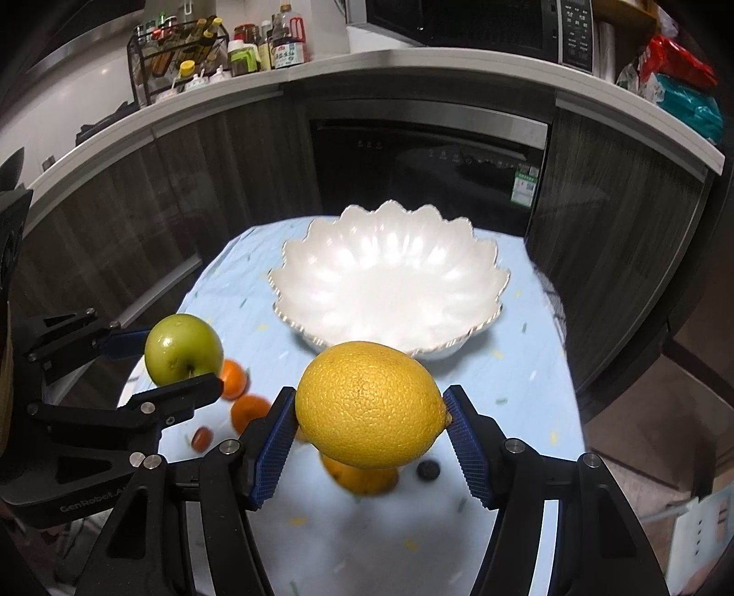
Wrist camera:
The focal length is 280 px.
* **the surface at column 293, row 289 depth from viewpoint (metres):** 0.342
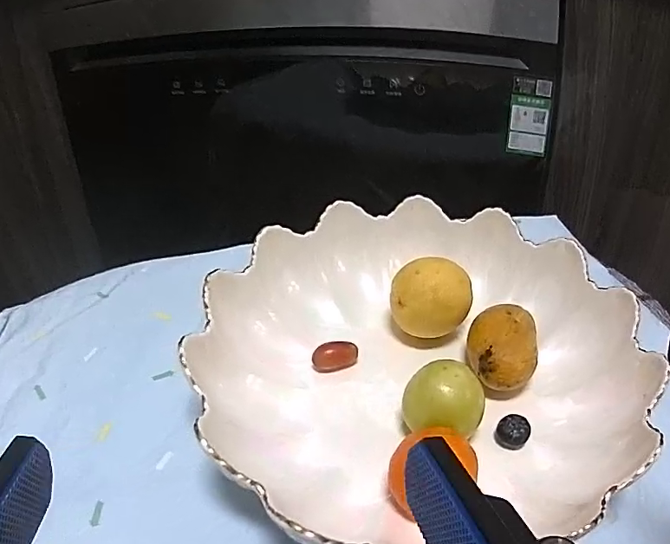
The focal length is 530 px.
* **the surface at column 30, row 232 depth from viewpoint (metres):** 0.623
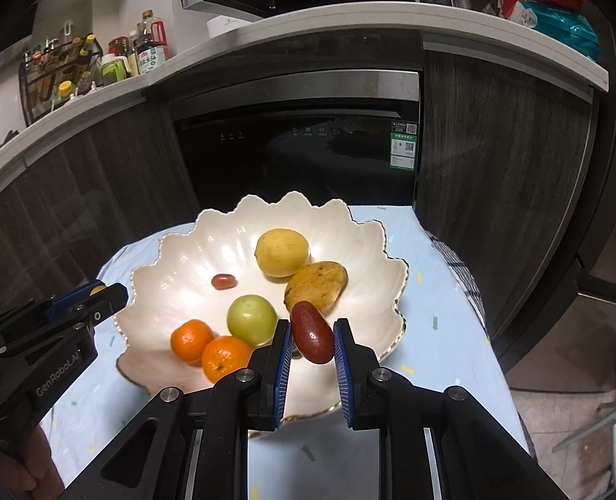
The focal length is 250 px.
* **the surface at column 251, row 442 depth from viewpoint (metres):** 0.161
